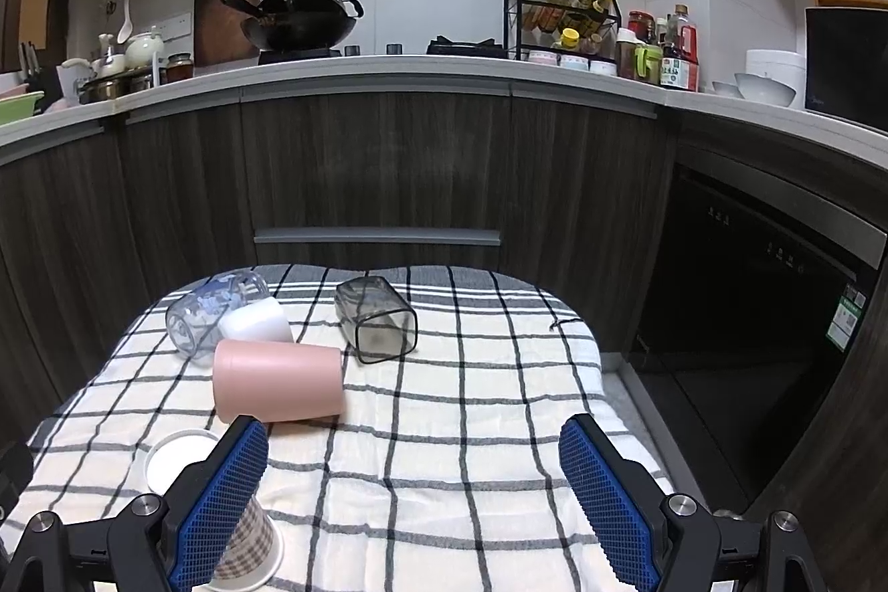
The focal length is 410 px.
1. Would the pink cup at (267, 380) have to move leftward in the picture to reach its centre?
no
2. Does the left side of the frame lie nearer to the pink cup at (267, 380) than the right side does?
yes
